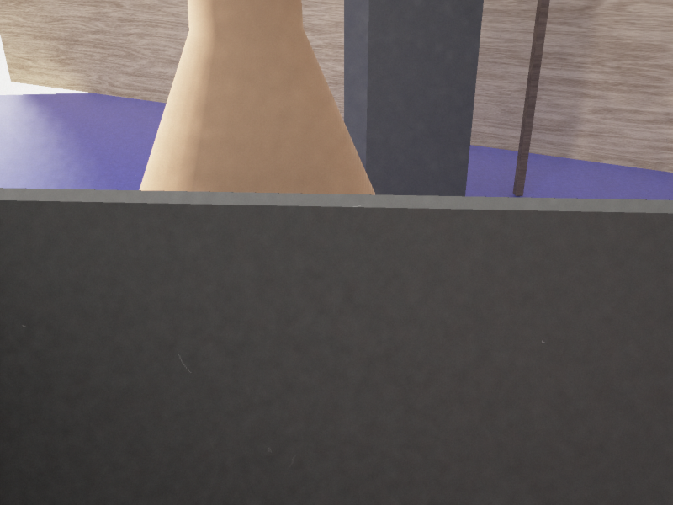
Pixel (35, 436) is how far from pixel (517, 14) (centimeters)? Roughly is fine. Number only.
Answer: 309
distance from camera to pixel (527, 188) (centimeters)? Roughly is fine. Number only.
Answer: 261
I'd like the distance from the camera to pixel (517, 14). Measure in centimeters. Roughly is fine. Number only.
Answer: 286
How much deeper does pixel (248, 67) sit in the image than pixel (288, 305) (centimeters)? Roughly is fine. Number only.
Answer: 5
Give me the depth of pixel (35, 436). Measure in centimeters. Roughly is fine. Number only.
Answer: 12
Quick one: how much further out is pixel (52, 99) than pixel (510, 221) (centimeters)? Roughly is fine. Number only.
Answer: 411
